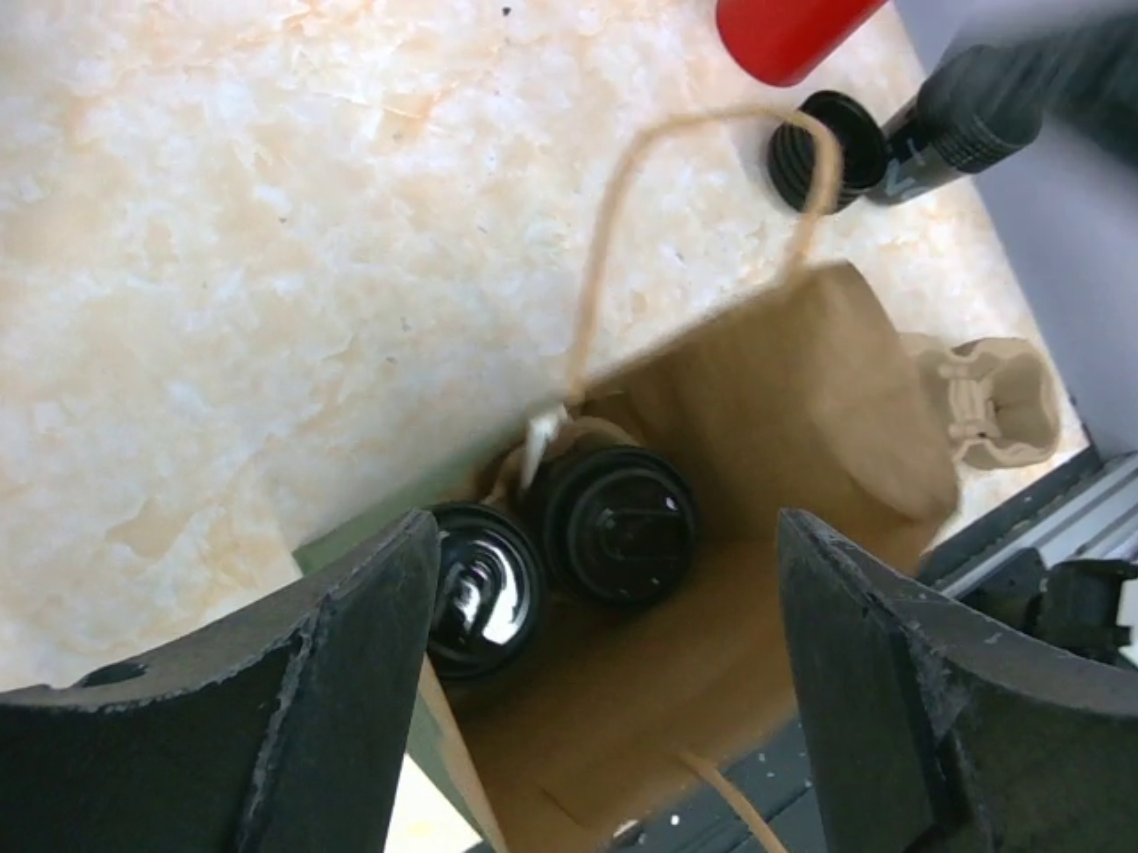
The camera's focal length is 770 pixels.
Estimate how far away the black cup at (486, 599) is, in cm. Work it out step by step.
Actual span: about 8.0 cm
Endpoints: (486, 676), (488, 507)
Apparent span = sqrt((488 - 486)^2 + (676 - 507)^2) = 169 px
Depth = focal length * actual span / apparent span = 770 * 8.0 / 169 = 36.4 cm
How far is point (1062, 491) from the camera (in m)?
0.749
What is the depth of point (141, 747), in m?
0.055
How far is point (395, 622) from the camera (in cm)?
12.0
